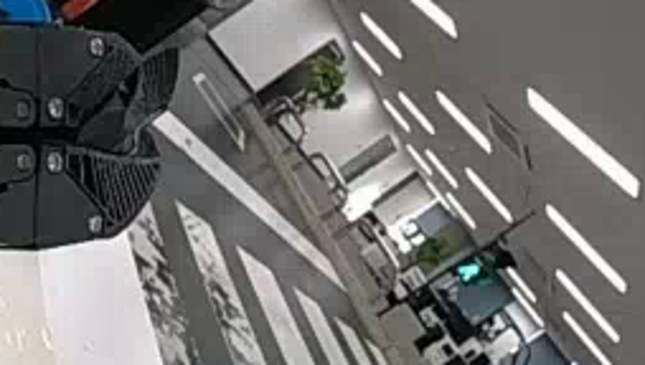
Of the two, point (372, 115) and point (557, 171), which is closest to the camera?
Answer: It's point (557, 171).
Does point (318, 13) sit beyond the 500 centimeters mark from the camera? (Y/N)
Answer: Y
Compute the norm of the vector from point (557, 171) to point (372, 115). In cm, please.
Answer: It comes to 290 centimeters.
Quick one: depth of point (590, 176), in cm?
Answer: Somewhere near 477 centimeters.
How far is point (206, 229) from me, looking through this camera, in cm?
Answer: Close to 370 centimeters.
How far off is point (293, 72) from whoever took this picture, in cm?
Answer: It's roughly 745 centimeters from the lens.
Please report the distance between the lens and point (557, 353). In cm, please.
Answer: The depth is 866 centimeters.
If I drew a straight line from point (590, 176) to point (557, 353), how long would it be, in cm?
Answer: It comes to 490 centimeters.
